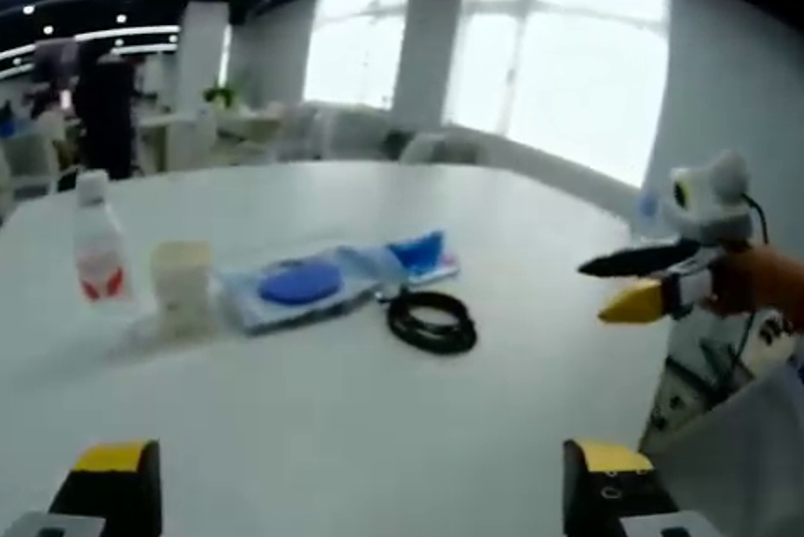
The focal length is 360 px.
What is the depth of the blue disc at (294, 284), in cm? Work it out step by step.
Physical span ≈ 10.4 cm
Opposite edges: (259, 288), (340, 279)
Apparent span = √((340 - 259)² + (288 - 279)²) = 81 px
Distance = focal length × physical span / apparent span = 360 × 10.4 / 81 = 46.2 cm
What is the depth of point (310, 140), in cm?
257.8
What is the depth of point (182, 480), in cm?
20.8
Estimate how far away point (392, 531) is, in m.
0.203
